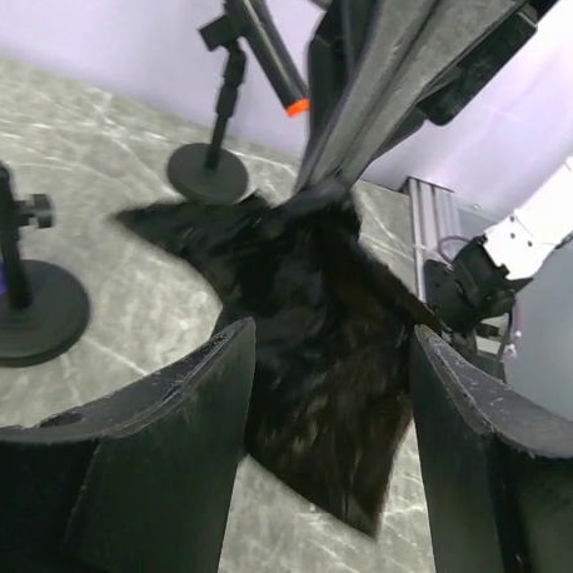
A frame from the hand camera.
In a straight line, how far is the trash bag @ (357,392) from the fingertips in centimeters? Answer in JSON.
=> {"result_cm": 2.2}
